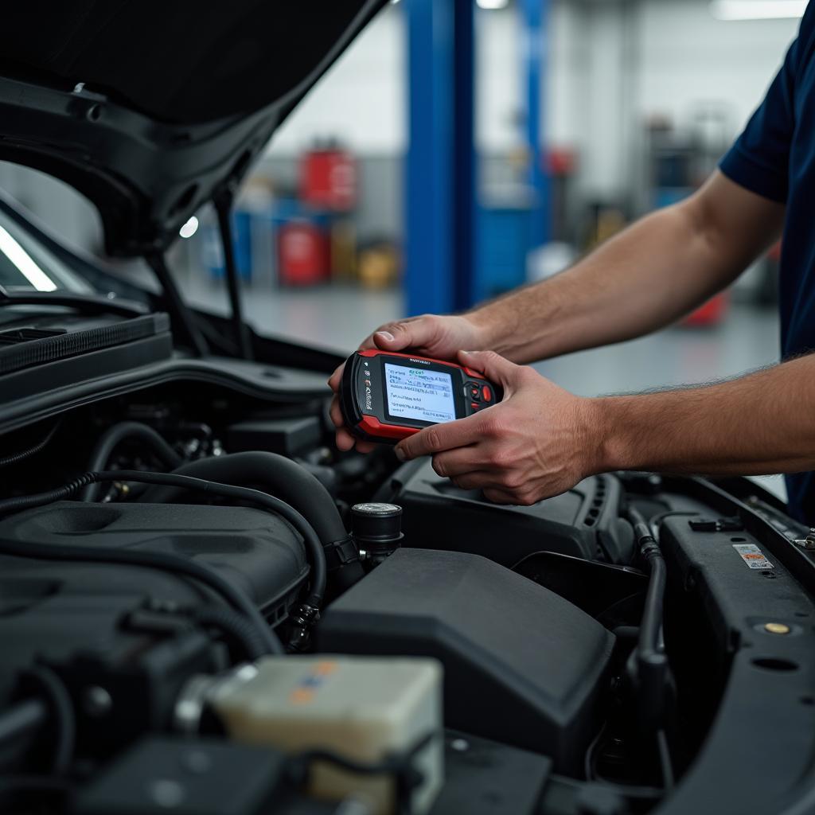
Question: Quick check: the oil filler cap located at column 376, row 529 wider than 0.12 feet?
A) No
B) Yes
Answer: B

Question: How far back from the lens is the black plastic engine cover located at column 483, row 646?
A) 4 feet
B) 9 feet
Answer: A

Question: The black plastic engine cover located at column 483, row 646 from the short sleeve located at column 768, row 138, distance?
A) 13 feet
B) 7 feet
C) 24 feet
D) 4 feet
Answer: D

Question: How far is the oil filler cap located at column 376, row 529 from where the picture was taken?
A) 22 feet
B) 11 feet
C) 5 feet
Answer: C

